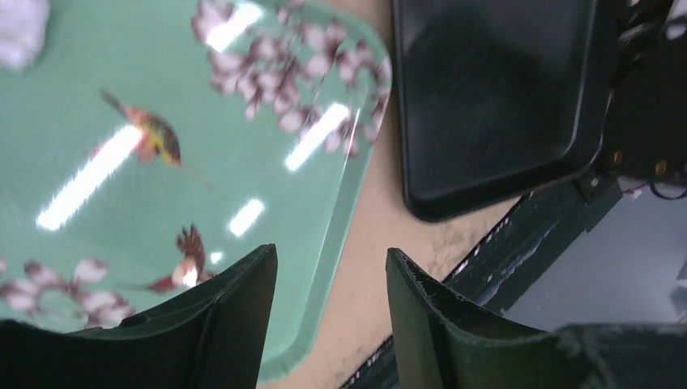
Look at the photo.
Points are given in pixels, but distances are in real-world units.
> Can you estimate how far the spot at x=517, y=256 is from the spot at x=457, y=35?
0.255 metres
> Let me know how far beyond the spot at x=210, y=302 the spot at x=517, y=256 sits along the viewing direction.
0.314 metres
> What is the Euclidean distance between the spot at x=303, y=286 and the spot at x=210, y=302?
0.227 metres
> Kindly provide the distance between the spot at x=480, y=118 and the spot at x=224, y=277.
0.281 metres
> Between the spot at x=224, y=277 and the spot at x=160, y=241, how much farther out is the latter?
0.140 metres
